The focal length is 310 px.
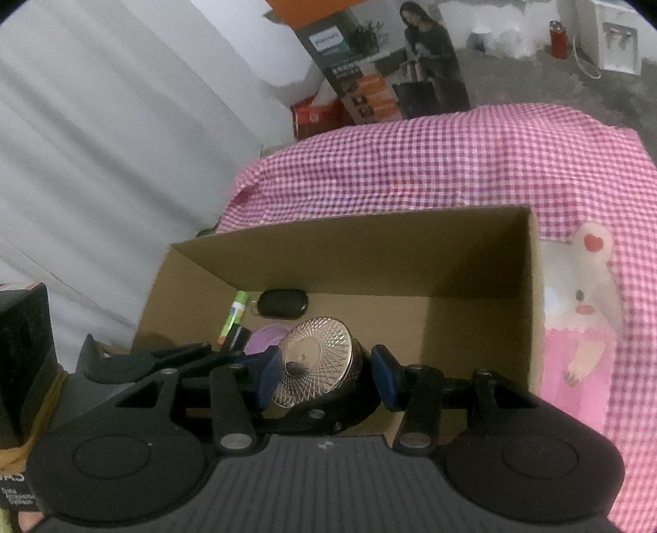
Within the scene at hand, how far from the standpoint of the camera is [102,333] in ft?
2.88

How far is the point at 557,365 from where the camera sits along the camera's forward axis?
166mm

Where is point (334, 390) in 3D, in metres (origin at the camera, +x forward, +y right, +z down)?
(0.119, 0.003, 0.045)

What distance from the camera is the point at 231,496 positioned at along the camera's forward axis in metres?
0.04

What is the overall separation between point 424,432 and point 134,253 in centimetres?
121.0

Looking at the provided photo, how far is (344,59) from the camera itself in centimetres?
77.4

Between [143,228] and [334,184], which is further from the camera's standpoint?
[143,228]

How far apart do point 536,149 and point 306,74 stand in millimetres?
1410

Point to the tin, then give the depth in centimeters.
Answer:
(318, 361), 13.1 centimeters

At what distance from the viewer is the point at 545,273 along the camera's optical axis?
0.20 meters

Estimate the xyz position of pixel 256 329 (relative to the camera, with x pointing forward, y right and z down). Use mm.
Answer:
(311, -74, 52)

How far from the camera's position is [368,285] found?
248 millimetres

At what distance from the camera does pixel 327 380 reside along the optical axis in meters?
0.12

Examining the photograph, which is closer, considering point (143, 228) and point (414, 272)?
point (414, 272)

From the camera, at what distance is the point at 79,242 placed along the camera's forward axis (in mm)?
801

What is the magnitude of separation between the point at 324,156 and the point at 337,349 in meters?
0.28

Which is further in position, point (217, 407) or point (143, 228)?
point (143, 228)

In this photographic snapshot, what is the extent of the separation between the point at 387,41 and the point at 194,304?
88.7 cm
